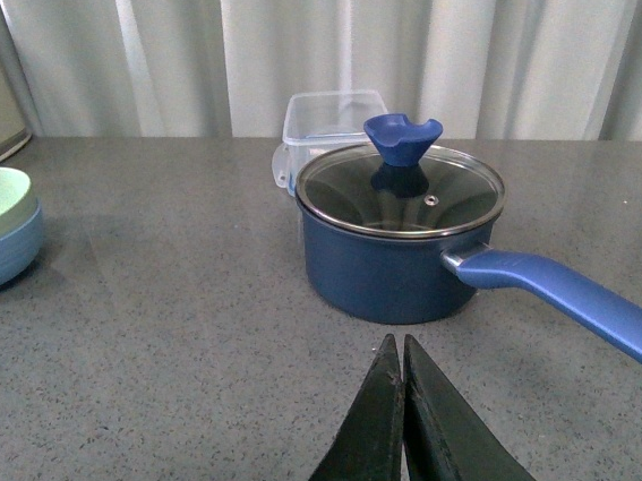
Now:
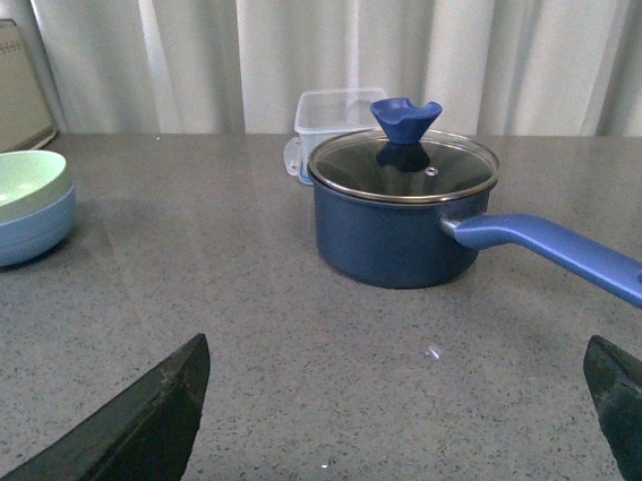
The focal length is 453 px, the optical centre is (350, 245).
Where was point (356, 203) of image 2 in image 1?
[348, 236]
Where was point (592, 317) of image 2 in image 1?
[605, 358]
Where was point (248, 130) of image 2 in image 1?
[235, 133]
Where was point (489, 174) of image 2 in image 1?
[493, 200]
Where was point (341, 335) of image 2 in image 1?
[332, 383]
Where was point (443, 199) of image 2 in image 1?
[444, 234]
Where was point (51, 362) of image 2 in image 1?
[8, 420]
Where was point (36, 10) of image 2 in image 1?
[4, 4]
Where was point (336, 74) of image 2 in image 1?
[328, 74]
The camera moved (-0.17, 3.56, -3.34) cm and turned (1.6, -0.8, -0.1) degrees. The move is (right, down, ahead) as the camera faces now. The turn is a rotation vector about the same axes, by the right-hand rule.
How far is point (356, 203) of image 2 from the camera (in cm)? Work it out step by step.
Same point in image 1: (348, 236)
Lens distortion: small
With the camera's turn undone = (348, 236) rotated by (-1.6, 0.8, 0.1) degrees = (354, 249)
Parallax in y = 249 - 203 = 46 px
Pixels from centre = 249 - 245 = 4 px
Depth = (focal length × move down - pixels from centre × move ahead) / parallax = (453 × 3.56 - 4 × (-3.34)) / 46 = (1612.68 - (-13.36)) / 46 = 1626.04 / 46 = 35.3 cm
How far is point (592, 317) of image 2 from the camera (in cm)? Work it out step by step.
Same point in image 1: (605, 358)
Lens distortion: small
With the camera's turn undone = (605, 358) rotated by (-1.6, 0.8, 0.1) degrees = (615, 373)
Parallax in y = 373 - 317 = 56 px
Pixels from centre = 373 - 245 = 128 px
Depth = (focal length × move down - pixels from centre × move ahead) / parallax = (453 × 3.56 - 128 × (-3.34)) / 56 = (1612.68 - (-427.52)) / 56 = 2040.2 / 56 = 36.4 cm
